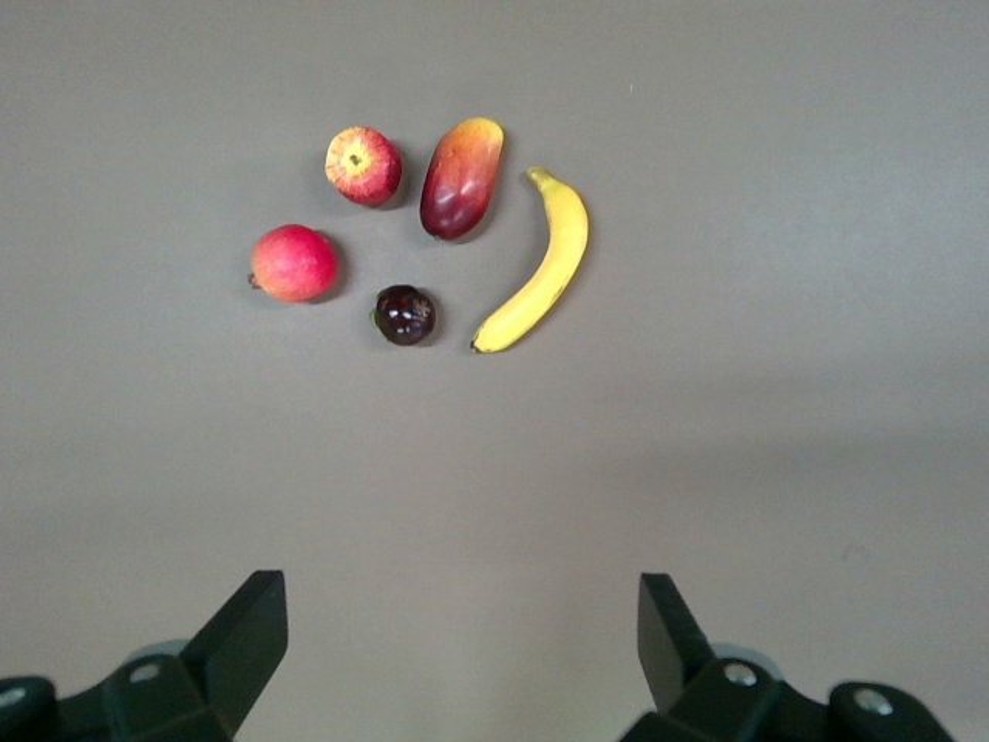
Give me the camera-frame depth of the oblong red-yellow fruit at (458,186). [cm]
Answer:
55.8
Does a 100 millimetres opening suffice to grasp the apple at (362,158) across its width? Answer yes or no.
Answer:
Yes
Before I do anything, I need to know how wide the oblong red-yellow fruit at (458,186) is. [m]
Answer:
0.064
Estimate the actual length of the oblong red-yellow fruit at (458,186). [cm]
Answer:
11.5
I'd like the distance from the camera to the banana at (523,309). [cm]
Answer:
58.6
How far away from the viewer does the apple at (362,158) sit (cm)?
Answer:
55.5
